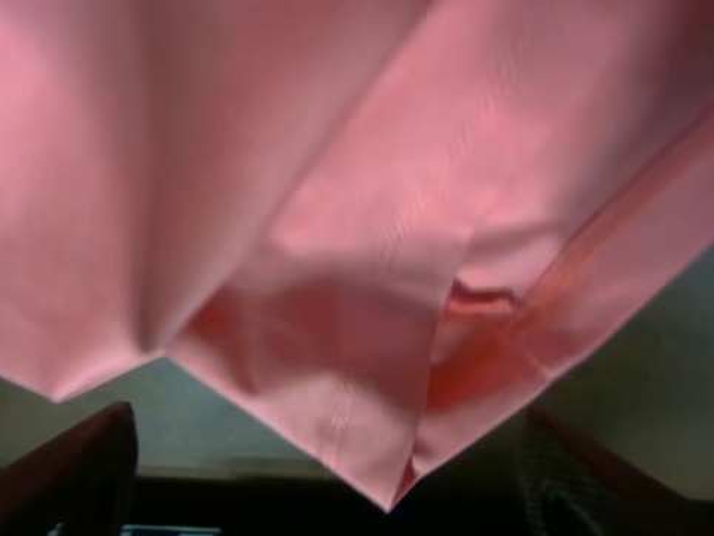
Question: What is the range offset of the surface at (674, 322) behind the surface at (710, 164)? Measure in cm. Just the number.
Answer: 4.8

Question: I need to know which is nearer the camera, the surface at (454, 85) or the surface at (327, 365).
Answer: surface at (454, 85)

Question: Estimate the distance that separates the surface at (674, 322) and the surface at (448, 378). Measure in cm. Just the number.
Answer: 7.3

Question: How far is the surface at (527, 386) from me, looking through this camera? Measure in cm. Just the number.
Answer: 11.9

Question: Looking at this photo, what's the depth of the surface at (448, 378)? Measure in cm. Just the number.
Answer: 12.5

